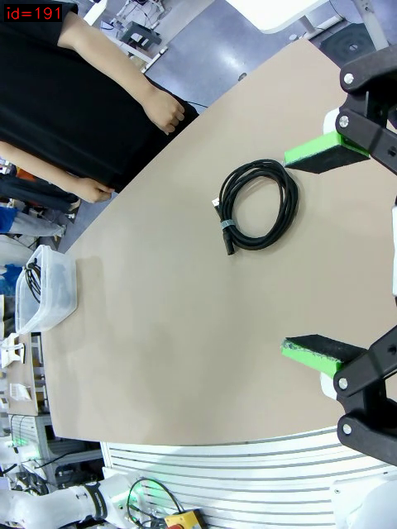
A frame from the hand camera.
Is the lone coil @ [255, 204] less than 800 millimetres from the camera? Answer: Yes
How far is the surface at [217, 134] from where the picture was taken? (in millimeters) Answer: Approx. 528 millimetres
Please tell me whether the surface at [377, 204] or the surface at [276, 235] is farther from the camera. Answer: The surface at [276, 235]
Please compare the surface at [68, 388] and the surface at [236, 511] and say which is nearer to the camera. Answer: The surface at [236, 511]
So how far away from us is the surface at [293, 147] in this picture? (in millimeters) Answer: Approx. 414 millimetres
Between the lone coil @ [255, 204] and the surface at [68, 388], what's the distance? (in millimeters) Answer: Approx. 768 millimetres
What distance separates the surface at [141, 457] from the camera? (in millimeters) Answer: Approx. 738 millimetres
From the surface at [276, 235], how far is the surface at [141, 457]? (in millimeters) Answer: Approx. 754 millimetres
